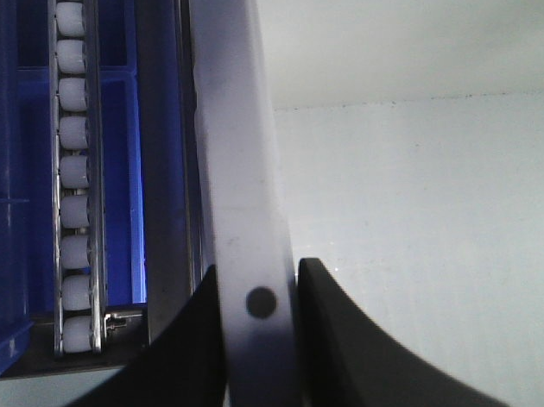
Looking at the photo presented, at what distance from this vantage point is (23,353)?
329mm

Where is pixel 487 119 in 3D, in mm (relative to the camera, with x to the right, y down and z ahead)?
(174, -68, 350)

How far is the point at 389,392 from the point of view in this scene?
64 mm

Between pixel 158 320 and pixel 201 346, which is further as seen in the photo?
pixel 158 320

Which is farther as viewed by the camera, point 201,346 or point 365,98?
point 365,98

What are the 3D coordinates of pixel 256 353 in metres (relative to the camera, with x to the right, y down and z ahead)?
(-0.003, 0.031, 0.088)

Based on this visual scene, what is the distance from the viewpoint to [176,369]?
0.237 ft

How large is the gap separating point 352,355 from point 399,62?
0.801 ft

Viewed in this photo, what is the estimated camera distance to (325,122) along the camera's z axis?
33.1cm

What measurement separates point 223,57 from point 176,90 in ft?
0.966

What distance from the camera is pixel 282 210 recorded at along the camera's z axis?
0.095 m

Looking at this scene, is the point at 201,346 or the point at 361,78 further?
the point at 361,78

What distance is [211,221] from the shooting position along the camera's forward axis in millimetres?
91

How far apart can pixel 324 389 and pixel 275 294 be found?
0.073 ft

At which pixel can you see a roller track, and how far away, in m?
(76,178), 0.367 m

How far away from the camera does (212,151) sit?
0.306ft

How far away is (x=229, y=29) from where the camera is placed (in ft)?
0.319

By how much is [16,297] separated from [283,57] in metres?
0.265
